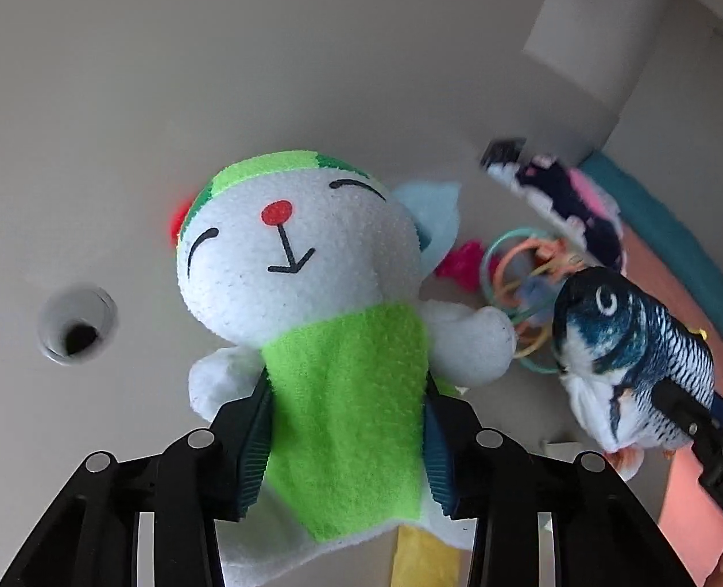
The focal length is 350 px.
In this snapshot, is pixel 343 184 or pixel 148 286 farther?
pixel 148 286

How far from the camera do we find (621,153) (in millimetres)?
2104

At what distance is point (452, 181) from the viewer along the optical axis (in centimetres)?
48.2

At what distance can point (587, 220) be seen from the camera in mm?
625

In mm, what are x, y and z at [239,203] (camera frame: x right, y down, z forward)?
(-40, -29, 108)

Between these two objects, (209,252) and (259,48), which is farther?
(259,48)

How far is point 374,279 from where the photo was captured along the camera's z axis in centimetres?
10.6

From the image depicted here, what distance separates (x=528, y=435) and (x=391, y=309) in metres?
0.213

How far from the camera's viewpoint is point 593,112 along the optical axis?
3.523ft

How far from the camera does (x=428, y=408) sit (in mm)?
92

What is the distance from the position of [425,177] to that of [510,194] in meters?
0.160

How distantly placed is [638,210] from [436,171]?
1722mm

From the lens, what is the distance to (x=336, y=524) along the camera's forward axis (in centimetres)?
8.8

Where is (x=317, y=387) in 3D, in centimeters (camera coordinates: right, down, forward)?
(-1.2, 2.6, 9.5)

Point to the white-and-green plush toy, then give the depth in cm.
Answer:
(311, 283), 10.0 cm

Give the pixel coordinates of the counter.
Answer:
[1, 157]

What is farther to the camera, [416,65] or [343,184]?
[416,65]

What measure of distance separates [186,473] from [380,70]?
33.4 cm

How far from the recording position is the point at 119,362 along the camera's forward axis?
190 millimetres
